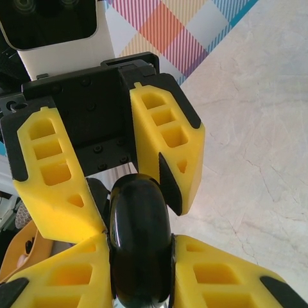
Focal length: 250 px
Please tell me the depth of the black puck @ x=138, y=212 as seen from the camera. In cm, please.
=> ~7.8 centimetres
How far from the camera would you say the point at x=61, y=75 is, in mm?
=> ~132 millimetres
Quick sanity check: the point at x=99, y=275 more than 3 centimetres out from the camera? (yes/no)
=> yes
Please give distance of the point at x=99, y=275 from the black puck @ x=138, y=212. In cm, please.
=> ~2.2 centimetres
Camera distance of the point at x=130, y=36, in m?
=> ~0.636 metres
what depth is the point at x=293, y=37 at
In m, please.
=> ~0.464 metres
